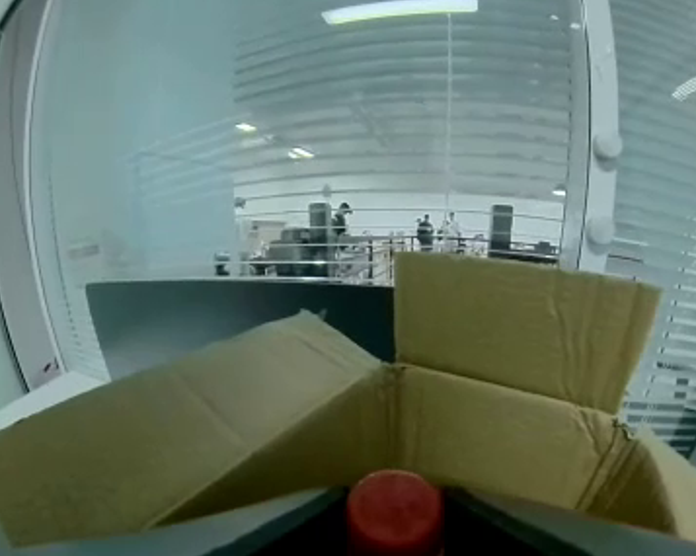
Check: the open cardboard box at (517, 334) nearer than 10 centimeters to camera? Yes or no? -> no
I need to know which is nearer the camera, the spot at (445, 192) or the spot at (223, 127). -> the spot at (445, 192)
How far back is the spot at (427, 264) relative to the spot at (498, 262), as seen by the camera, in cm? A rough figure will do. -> 3 centimeters
